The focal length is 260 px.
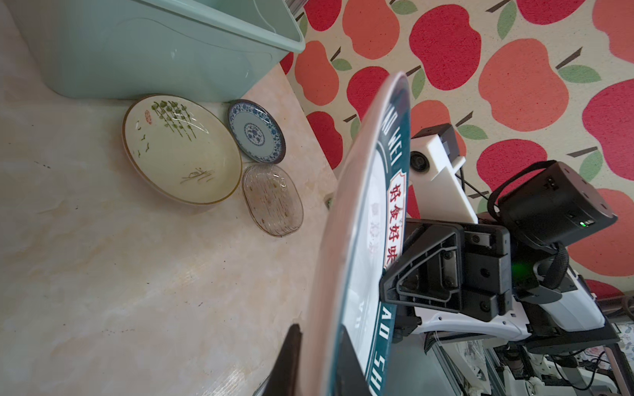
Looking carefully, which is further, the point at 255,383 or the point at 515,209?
the point at 255,383

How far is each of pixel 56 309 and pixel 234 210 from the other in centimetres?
24.0

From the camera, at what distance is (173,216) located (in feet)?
1.20

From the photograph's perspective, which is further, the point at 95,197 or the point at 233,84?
the point at 233,84

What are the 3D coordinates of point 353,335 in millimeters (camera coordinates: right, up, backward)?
(20, -72, -146)

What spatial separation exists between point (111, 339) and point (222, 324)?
0.407 ft

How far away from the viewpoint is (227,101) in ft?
1.71

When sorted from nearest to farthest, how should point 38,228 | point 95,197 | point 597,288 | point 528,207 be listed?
point 528,207 → point 38,228 → point 95,197 → point 597,288

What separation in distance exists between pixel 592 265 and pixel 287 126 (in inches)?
30.16

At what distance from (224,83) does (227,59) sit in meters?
0.07

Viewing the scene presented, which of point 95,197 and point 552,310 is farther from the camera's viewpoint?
point 552,310

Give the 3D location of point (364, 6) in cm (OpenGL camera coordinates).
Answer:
(12.9, 48.7, -68.0)

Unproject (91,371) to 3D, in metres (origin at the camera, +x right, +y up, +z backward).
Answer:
(-0.218, -0.156, -0.250)

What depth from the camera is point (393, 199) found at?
0.18 meters

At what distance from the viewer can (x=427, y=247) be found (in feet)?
0.66

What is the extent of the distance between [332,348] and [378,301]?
0.12m

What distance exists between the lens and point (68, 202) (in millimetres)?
282

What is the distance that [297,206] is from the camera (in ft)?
1.89

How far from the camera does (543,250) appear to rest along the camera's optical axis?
0.25 meters

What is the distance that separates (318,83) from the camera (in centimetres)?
79.7

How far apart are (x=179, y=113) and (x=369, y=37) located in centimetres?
54.0

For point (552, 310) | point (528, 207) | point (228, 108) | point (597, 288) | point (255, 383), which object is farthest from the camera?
point (597, 288)

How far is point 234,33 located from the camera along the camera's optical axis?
33.6 centimetres
